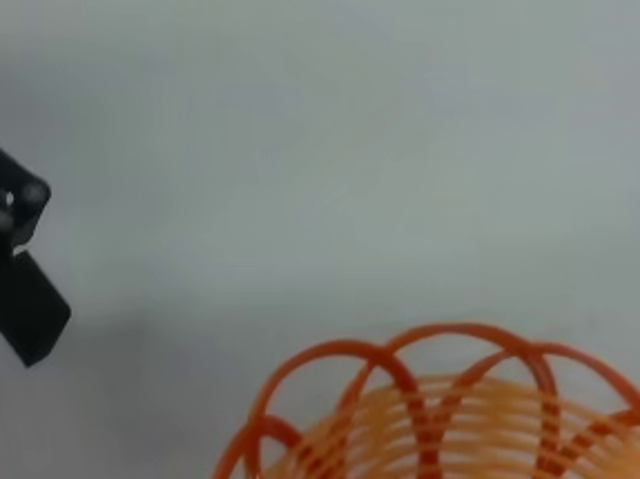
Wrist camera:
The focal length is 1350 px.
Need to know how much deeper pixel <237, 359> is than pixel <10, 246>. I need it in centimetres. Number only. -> 6.6
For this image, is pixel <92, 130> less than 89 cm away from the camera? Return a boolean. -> true
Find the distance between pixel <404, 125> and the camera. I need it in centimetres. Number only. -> 41.6
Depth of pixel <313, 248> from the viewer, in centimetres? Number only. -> 38.1
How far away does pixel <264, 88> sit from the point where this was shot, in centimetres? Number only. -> 43.0
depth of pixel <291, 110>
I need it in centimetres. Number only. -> 42.2
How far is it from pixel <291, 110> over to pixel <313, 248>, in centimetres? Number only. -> 6.0
